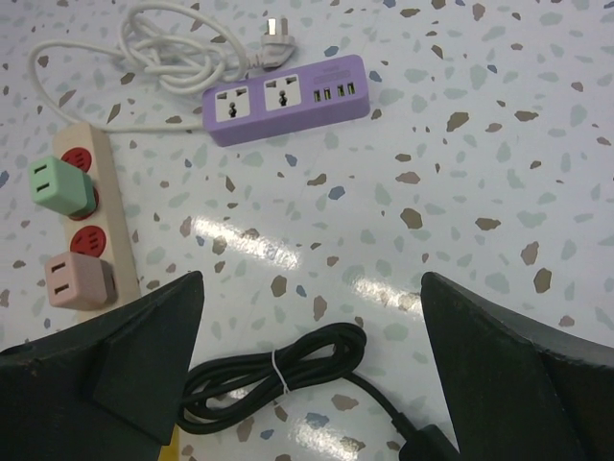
Measured in 3D, the distance from the purple power strip at [275, 103] to the green plug at [60, 187] is 8 inches.
The real-world length of the purple power strip at [275, 103] comes to approximately 6 inches.
To fit around the purple power strip at [275, 103], the fingers should spread 2 inches.
The estimated depth of the purple power strip at [275, 103] from the camera is 14 inches.
Out of the beige power strip at [82, 134] and the green plug, the one further from the camera is the beige power strip.
